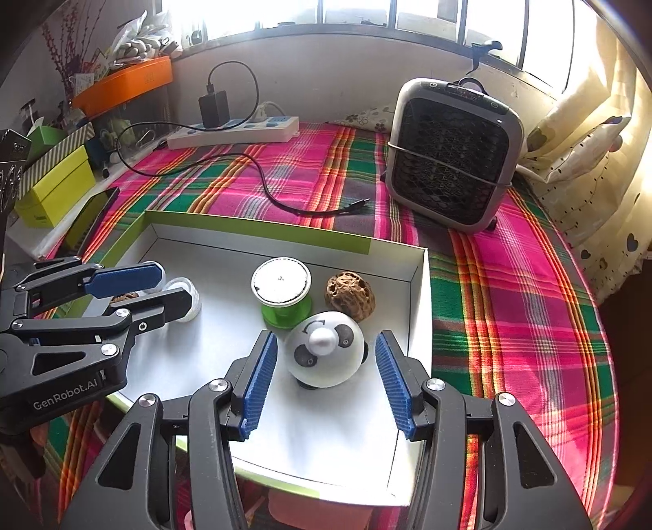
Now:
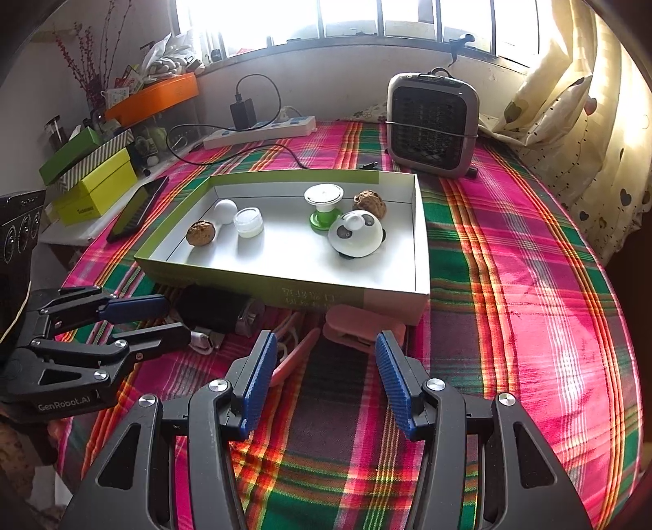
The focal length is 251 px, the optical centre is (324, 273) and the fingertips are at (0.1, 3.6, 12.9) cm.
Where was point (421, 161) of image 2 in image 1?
[429, 207]
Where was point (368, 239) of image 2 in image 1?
[341, 365]
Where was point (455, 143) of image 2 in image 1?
[481, 191]
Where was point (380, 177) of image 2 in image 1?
[372, 246]
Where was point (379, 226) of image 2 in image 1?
[360, 339]
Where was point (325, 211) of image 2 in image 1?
[283, 307]
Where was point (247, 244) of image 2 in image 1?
[180, 333]
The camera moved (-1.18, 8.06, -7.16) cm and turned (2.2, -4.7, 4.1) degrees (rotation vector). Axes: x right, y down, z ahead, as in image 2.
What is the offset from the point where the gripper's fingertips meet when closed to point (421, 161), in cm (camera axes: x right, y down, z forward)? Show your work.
Same point in image 1: (429, 207)
Lens distortion: too large to triangulate
Depth by eye: about 27.9 cm
Right of the camera: about 12.3 cm
Down from the camera: about -14.2 cm
From the fingertips = (right, down, depth) - fingertips = (12.3, -14.2, 27.9) - (0.1, 3.6, 12.9) = (12.2, -17.8, 15.0) cm
Would the fingertips close on that exact spot? no
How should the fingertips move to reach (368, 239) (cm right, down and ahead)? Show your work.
Same point in image 1: (341, 365)
Lens distortion: small
Without the rotation = (341, 365) rotated by (-2.2, 4.7, -4.1) degrees = (369, 375)
Parallax in y = 375 - 239 = 136 px
Pixels from centre = 375 - 273 = 102 px
Depth = (focal length * move down - pixels from centre * move ahead) / parallax = (251 * 8.06 - 102 * (-7.16)) / 136 = (2023.06 - (-730.32)) / 136 = 2753.38 / 136 = 20.2 cm
Right of the camera = (x - centre x) * depth / focal length = (368 - 324) * 20.2 / 251 = 3.5 cm
Down from the camera = (y - centre y) * depth / focal length = (239 - 273) * 20.2 / 251 = -2.7 cm
From the fingertips = (right, down, depth) - fingertips = (3.5, -2.7, 20.2) - (0.1, 3.6, 12.9) = (3.4, -6.3, 7.3) cm
Would the fingertips close on that exact spot? no
